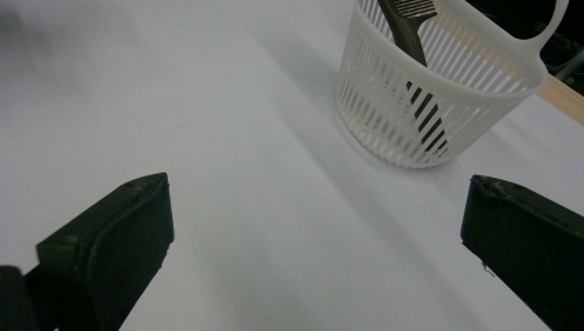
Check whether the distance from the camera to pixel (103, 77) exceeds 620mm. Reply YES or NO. NO.
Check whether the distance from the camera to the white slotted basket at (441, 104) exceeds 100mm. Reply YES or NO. YES.
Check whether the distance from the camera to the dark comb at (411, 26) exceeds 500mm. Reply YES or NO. NO.
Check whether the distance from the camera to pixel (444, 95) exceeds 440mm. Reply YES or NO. NO.
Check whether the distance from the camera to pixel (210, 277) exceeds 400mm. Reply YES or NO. NO.
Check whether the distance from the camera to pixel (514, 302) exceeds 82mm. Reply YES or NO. YES.
